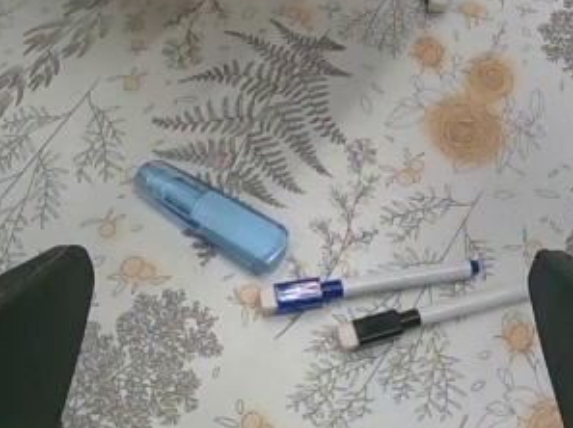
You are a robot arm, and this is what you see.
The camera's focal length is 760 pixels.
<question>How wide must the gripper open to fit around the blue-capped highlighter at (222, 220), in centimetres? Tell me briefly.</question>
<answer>Maybe 2.4 cm.</answer>
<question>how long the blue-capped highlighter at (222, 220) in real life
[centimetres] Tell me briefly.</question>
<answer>It's about 8.7 cm long.</answer>
